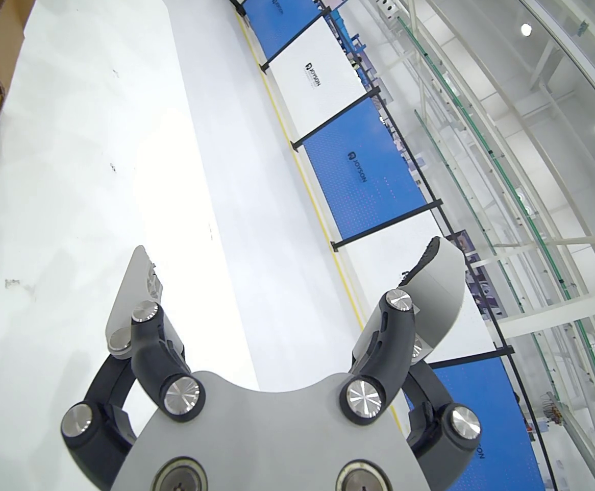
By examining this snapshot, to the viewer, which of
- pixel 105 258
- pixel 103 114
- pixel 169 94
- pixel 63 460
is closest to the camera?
pixel 63 460

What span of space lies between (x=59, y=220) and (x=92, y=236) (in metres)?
0.028

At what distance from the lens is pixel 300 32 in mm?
2821

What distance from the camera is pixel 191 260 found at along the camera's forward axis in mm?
296

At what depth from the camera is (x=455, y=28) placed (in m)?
2.889

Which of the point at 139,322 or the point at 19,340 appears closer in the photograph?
the point at 139,322

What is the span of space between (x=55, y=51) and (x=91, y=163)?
0.157m

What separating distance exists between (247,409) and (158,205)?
11.53 inches

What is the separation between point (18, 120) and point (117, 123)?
0.328 ft

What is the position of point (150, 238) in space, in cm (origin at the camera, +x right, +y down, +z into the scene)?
(-16.7, -0.6, 26.2)

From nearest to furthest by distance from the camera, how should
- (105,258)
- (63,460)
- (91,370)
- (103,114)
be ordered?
1. (63,460)
2. (91,370)
3. (105,258)
4. (103,114)

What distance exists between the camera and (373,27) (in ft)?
10.819

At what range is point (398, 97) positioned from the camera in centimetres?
343.3

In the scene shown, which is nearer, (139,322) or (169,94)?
(139,322)

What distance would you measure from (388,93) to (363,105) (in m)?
1.230

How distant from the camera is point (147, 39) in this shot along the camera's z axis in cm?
38.2

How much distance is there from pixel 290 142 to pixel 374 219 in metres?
1.415

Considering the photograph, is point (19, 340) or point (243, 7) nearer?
point (19, 340)

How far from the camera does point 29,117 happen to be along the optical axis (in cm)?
19.5

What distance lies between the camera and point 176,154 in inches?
13.41

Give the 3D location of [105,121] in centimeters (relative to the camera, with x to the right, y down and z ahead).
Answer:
(-23.2, -14.8, 26.3)

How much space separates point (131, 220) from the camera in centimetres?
25.0

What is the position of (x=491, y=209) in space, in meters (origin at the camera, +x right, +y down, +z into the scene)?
(2.578, -0.472, 3.222)
